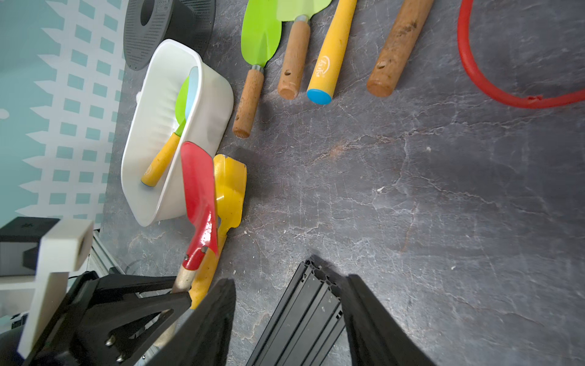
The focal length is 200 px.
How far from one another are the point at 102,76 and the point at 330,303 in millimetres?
800

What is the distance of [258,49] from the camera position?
0.279 m

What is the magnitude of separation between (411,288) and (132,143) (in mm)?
439

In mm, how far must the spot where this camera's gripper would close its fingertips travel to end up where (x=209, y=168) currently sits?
122

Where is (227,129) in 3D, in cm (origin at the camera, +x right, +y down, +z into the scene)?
(-9.1, -6.6, 30.9)

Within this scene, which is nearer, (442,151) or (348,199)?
(442,151)

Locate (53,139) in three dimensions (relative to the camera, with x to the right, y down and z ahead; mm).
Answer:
(-617, -91, 539)

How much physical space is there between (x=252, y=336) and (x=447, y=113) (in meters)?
0.304

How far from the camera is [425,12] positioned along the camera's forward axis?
0.163 meters

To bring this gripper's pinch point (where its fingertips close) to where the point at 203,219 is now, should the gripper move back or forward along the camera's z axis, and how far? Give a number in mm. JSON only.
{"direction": "forward", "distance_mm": 94}

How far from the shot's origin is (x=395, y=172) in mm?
180

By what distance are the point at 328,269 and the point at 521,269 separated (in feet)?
0.451

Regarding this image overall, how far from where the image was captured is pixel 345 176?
20.5 centimetres

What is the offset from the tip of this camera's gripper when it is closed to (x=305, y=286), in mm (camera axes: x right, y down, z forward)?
(16, 49, 104)

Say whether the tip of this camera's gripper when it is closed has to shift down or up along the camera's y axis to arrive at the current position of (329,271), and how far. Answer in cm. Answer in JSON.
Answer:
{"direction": "down", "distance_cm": 3.8}

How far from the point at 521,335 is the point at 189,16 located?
1.782 feet

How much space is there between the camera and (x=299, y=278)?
0.205 m

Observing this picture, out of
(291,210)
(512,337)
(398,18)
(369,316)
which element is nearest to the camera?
(369,316)

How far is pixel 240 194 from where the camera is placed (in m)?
0.261

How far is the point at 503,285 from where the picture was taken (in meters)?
0.139

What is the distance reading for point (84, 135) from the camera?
1.913 ft

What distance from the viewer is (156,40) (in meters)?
0.324

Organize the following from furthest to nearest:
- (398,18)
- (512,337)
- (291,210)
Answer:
(291,210) > (398,18) > (512,337)

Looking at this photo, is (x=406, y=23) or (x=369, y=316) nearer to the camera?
(x=369, y=316)

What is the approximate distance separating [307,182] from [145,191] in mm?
305

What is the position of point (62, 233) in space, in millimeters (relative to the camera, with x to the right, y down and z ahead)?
(-163, 38, 147)

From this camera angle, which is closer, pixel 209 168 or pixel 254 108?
pixel 209 168
